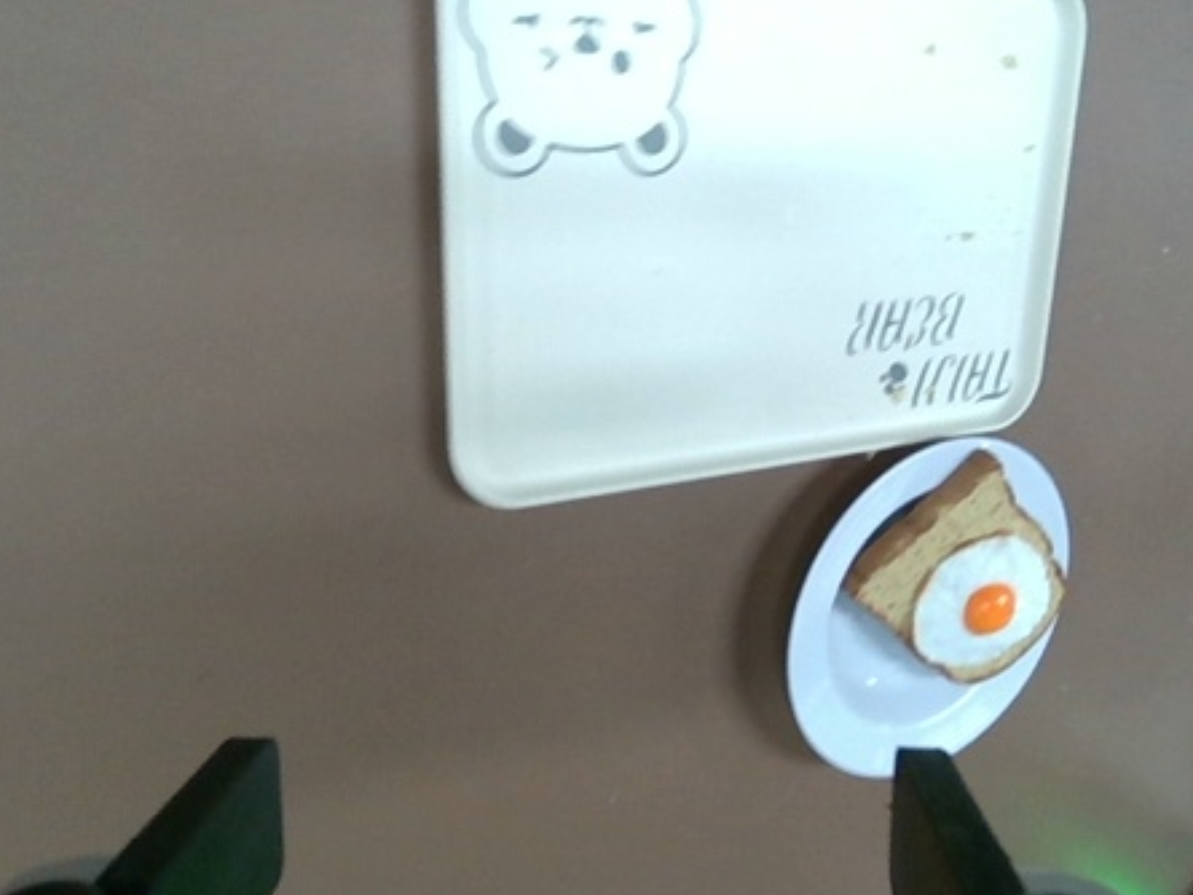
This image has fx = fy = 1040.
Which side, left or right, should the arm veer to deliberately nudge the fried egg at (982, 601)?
Right
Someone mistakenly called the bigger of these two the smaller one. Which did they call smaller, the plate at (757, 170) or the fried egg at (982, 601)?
The plate
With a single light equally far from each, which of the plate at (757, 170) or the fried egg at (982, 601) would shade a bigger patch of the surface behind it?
The plate
